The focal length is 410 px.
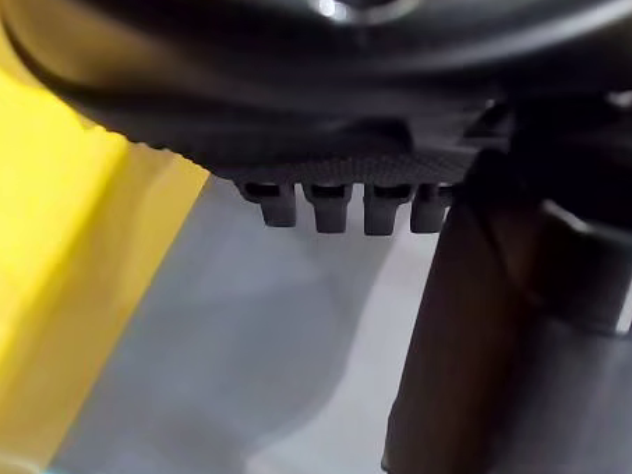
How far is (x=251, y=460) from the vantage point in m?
0.74

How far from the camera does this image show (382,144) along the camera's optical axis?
0.06 m

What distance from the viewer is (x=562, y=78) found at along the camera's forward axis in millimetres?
46

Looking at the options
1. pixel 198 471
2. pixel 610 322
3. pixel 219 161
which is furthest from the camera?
pixel 198 471

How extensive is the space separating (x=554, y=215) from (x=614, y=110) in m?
0.02

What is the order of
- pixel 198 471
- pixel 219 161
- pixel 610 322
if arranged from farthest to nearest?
pixel 198 471, pixel 219 161, pixel 610 322

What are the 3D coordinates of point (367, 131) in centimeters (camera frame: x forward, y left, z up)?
(5.8, -0.7, 1.4)

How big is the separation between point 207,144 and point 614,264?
55 millimetres

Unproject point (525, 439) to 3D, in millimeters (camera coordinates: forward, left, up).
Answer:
(45, -24, -24)

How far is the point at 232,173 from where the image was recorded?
3.21 inches

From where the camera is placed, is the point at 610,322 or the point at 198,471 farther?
the point at 198,471

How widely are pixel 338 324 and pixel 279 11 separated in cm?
74.6

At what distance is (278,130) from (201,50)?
0.56 inches

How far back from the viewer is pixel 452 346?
0.175 feet

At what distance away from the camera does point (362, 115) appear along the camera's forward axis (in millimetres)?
53

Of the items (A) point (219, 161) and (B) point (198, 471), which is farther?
(B) point (198, 471)

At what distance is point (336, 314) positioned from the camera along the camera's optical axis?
768mm

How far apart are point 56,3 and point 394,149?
1.72 inches

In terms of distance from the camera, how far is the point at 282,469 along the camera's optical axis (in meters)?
0.73

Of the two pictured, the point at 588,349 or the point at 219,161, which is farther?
the point at 219,161

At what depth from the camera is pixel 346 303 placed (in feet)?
2.53

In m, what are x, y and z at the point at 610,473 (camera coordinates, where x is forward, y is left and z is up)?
(0.043, -0.034, -0.027)
